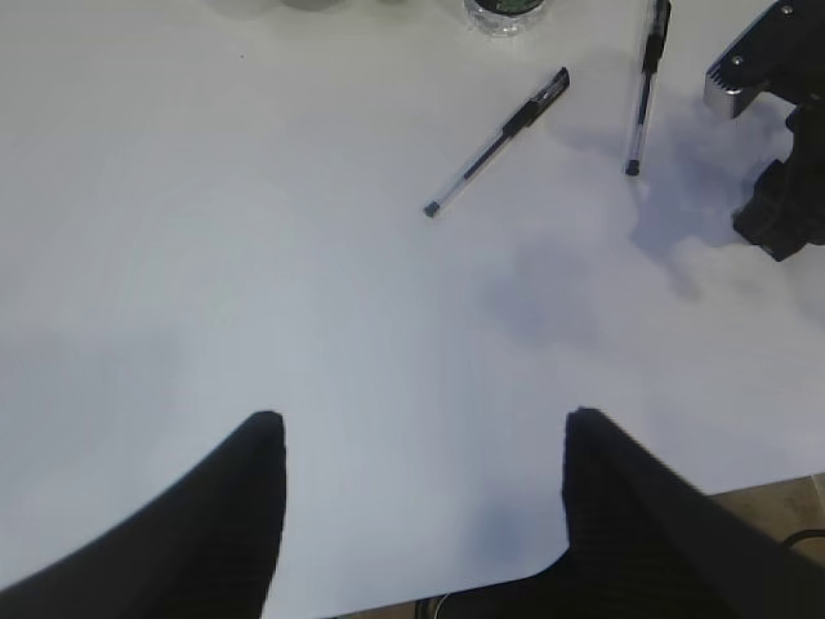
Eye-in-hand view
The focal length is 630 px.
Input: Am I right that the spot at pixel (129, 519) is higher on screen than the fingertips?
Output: no
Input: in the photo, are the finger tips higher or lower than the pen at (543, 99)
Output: lower
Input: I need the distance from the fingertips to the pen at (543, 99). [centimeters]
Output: 38.2
